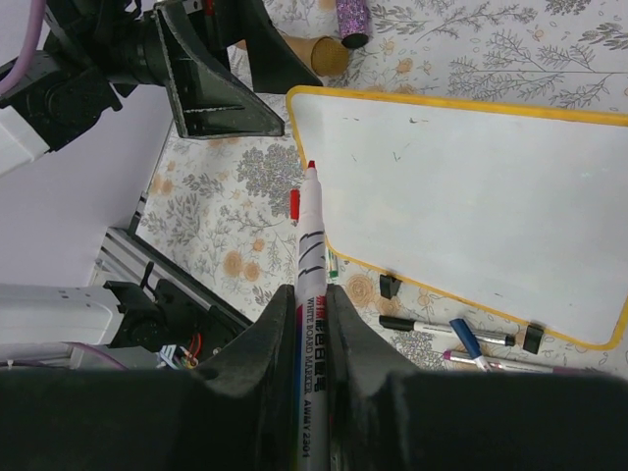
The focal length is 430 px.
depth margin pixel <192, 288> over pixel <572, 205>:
38.1 cm
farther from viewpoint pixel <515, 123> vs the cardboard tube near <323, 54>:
The cardboard tube near <323, 54>
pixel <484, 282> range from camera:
38.6 cm
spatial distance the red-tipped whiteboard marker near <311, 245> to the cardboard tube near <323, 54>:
45.3 cm
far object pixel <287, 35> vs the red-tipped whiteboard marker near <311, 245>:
Pixel <287, 35>
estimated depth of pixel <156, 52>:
35.7 cm
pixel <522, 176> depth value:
29.5 cm
